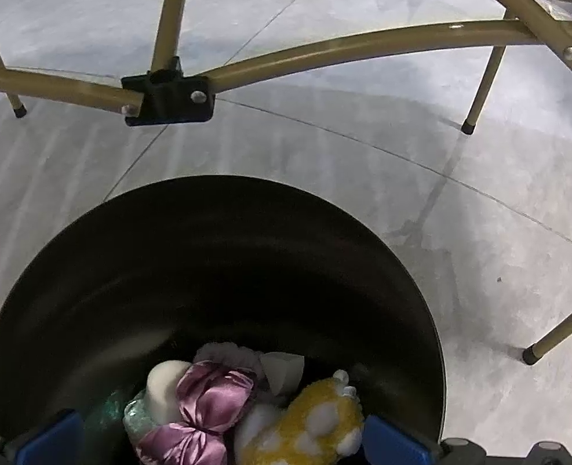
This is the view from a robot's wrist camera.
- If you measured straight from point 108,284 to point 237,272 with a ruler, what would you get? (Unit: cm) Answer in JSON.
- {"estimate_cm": 9}
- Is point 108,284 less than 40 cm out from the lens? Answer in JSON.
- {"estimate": true}
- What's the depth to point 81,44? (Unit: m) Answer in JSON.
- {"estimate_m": 0.84}
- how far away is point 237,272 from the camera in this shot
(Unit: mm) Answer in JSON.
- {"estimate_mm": 287}
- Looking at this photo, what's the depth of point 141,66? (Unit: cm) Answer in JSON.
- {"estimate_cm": 77}
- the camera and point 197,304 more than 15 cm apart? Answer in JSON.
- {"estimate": true}
